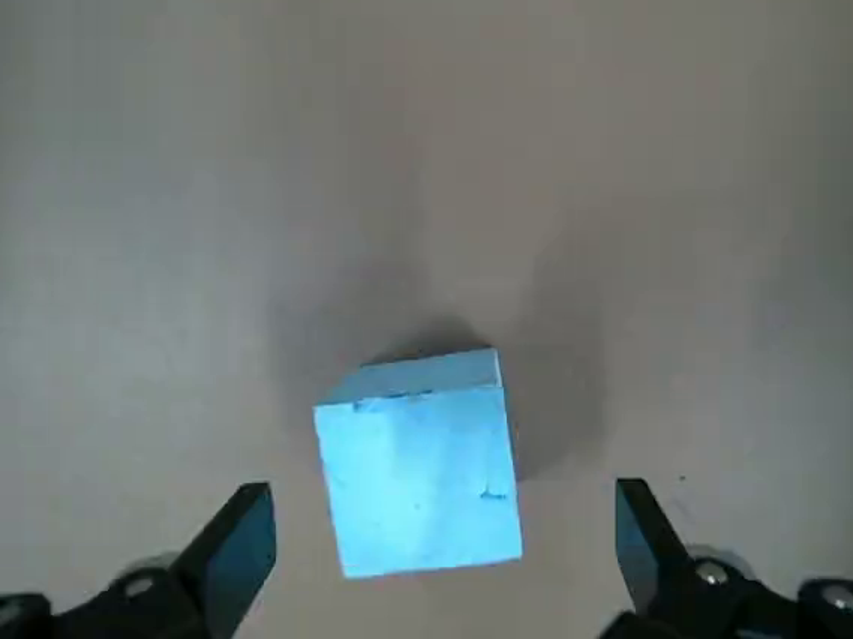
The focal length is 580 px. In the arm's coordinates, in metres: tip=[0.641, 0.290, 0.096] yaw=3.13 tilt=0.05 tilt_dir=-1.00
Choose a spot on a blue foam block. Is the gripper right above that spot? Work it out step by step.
Blue foam block: pixel (420, 462)
Spot straight below the gripper: (458, 441)
Offset right in the image ≈ -0.012 m
Offset up in the image ≈ -0.007 m
Image right, in the arm's axes = (cos(yaw), sin(yaw)) = (cos(3.13), sin(3.13)) = (-1.000, 0.012)
Image up, in the arm's axes = (-sin(yaw), cos(yaw)) = (-0.012, -1.000)
Move = offset right · image right + offset up · image up = -0.012 · (-1.000, 0.012) + (-0.007) · (-0.012, -1.000) = (0.012, 0.007) m
New position = tip + move = (0.641, 0.290) + (0.012, 0.007) = (0.653, 0.297) m
Distance to move = √(0.012² + 0.007²) = 0.014 m
Lined up (within 0.02 m)? 0.014 < 0.02, so yes
